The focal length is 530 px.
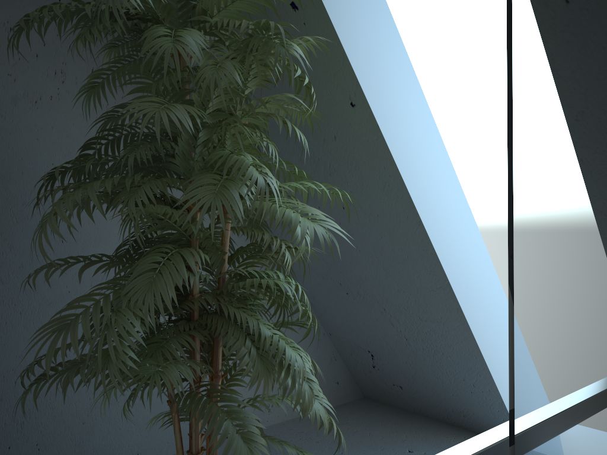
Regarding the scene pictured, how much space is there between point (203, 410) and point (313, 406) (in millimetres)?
300

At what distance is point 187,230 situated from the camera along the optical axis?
4.76 ft

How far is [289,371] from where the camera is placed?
4.56 feet

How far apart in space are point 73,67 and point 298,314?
1.81m

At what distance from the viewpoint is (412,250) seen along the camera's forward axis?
7.63 feet

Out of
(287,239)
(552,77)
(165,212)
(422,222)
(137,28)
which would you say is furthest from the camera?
(287,239)

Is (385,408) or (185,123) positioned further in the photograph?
(385,408)

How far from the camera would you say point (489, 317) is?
2518mm

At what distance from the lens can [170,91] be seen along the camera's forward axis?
52.5 inches

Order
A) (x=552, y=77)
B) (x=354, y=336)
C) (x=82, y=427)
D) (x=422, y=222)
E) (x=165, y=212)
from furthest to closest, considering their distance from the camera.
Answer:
(x=354, y=336) > (x=82, y=427) > (x=422, y=222) > (x=165, y=212) > (x=552, y=77)

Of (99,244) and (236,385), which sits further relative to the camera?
(99,244)

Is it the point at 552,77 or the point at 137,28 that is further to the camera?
the point at 137,28

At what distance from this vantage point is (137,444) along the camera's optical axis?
8.30ft

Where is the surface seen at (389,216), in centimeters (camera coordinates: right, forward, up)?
(37, 228, 5)

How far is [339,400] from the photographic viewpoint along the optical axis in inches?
135

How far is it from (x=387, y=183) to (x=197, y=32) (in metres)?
1.08

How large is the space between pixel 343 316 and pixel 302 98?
1.40 meters

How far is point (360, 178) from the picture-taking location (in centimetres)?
226

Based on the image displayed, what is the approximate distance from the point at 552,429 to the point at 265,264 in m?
1.37

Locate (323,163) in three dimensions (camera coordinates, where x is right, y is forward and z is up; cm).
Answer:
(9, 235, 28)

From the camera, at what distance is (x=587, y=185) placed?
1.79ft

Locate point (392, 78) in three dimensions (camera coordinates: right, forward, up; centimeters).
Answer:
(35, 206, 59)

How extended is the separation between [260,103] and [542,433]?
1.06 metres
